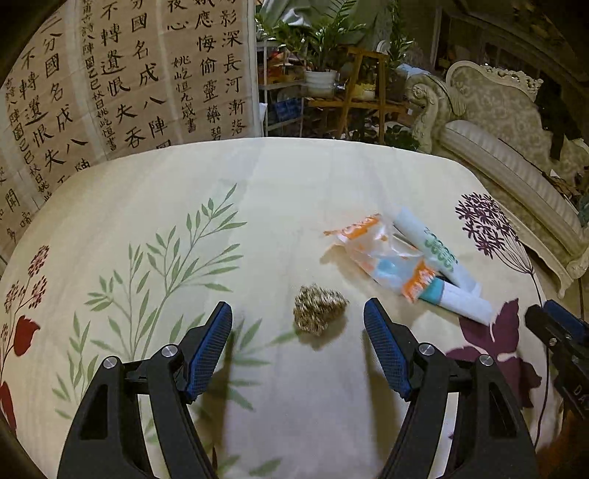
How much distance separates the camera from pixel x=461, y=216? 19 cm
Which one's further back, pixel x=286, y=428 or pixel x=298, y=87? Pixel x=298, y=87
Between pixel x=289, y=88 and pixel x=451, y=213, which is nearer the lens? Pixel x=451, y=213
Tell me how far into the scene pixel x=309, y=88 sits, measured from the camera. 86 cm
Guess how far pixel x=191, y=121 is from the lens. 66 cm
